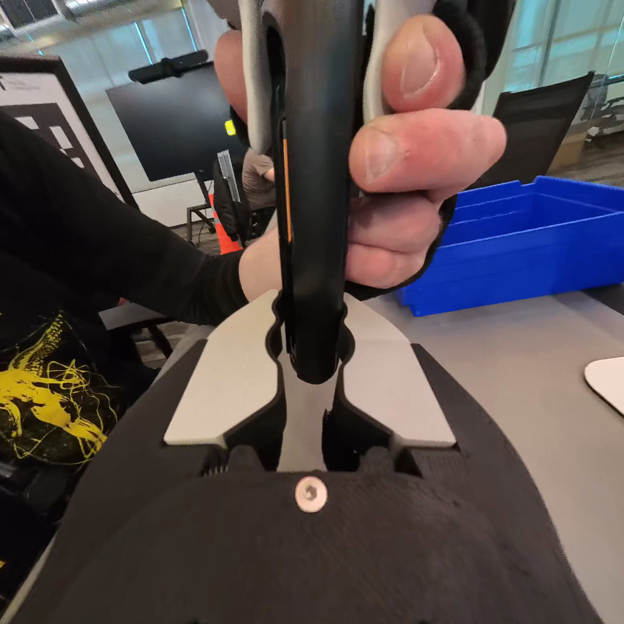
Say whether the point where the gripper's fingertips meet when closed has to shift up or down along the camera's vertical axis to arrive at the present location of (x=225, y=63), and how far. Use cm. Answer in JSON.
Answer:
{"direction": "up", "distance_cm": 7.9}

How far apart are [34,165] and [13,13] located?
5.45 meters

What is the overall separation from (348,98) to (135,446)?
0.10m

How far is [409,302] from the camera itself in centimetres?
34.3

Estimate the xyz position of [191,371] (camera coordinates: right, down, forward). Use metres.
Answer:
(-0.037, 0.018, 0.080)

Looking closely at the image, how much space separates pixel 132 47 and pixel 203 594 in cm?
556.6

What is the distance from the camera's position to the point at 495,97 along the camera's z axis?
154.87 inches

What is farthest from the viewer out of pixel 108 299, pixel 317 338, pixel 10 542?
pixel 108 299

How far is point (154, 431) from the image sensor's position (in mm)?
63

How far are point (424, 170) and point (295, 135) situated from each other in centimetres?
3.9

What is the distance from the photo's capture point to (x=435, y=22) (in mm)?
64

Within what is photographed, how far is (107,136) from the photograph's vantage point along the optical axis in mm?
3927

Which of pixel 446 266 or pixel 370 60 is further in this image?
pixel 446 266

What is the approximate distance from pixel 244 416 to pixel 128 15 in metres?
5.55

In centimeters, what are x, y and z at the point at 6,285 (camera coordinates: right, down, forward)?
(-28.7, -2.5, 24.6)

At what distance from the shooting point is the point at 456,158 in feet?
0.26

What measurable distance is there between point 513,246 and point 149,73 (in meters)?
4.23

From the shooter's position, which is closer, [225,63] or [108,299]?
[225,63]

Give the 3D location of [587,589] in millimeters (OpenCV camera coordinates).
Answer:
(150, 151, 143)

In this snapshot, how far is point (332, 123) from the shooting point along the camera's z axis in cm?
7.4

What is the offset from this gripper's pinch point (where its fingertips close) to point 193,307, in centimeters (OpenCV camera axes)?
(-17.0, 0.2, 23.3)

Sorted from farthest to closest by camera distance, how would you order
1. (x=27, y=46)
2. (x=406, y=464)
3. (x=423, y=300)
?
(x=27, y=46)
(x=423, y=300)
(x=406, y=464)

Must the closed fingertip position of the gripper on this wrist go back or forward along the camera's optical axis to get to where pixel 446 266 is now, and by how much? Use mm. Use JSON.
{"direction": "forward", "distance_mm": 163}

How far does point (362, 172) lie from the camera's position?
0.252 ft

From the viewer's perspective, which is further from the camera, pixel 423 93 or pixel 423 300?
pixel 423 300

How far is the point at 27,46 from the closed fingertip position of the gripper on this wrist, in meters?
6.06

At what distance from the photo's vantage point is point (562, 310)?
0.32 metres
